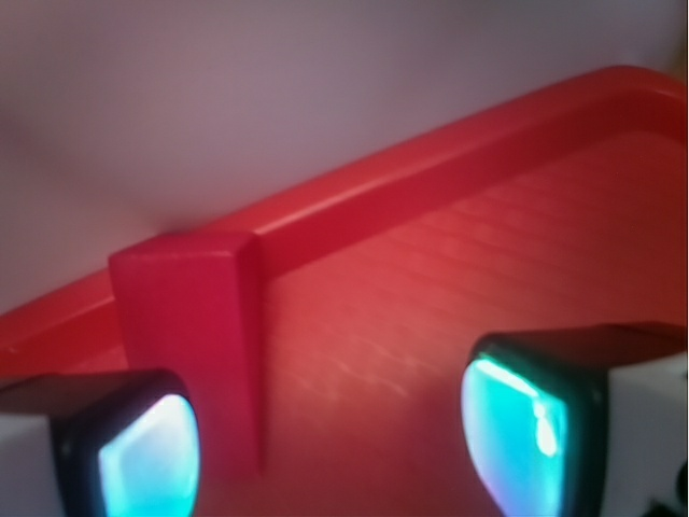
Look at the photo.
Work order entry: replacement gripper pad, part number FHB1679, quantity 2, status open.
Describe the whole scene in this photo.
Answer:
A red block stands against the raised rim of a red tray, with a plain pale grey surface beyond it. Two dark gripper fingers with glowing blue-green pads reach in from the lower left and lower right. The picture is slightly blurry.
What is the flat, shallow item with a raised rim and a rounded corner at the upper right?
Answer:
A tray
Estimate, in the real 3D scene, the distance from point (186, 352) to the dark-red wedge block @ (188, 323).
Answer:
0.008 m
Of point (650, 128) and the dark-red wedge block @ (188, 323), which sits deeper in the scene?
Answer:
point (650, 128)
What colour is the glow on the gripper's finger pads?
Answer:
The finger pads glow a bright cyan or blue-green.
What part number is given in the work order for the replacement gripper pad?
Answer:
FHB1679
